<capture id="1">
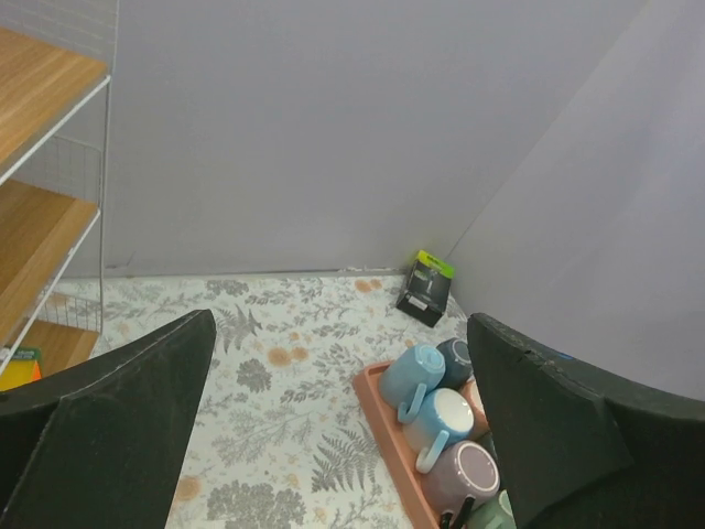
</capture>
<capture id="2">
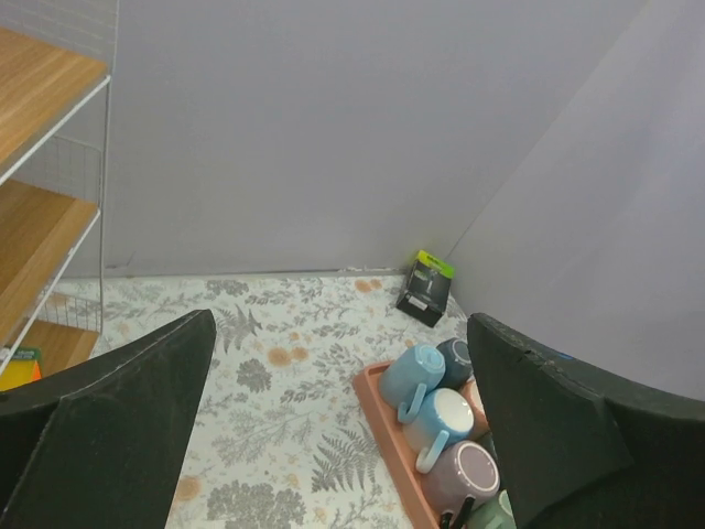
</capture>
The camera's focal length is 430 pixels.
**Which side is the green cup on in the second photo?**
Right.

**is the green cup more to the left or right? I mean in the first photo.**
Right.

